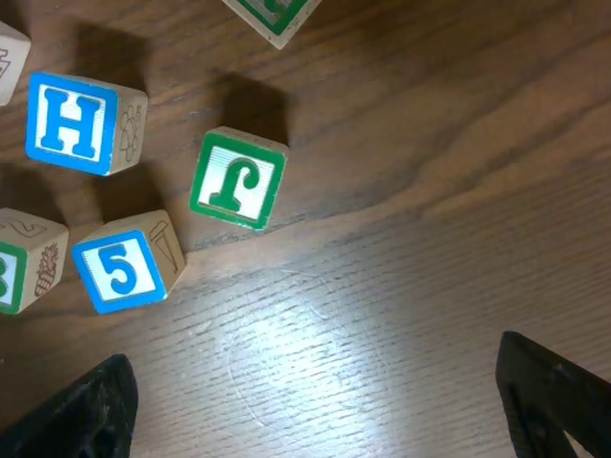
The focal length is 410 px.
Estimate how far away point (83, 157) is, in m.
0.146
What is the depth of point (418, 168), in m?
0.179
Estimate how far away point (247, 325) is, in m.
0.201
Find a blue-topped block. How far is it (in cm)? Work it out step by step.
Location: (87, 112)
Opposite edges: (77, 169), (91, 81)
Size in pixels = √((91 - 77)² + (169 - 81)²) = 89 px
Real size ≈ 3.1 cm
Depth = focal length · real size / size in pixels = 410 · 3.1 / 89 = 14.3 cm
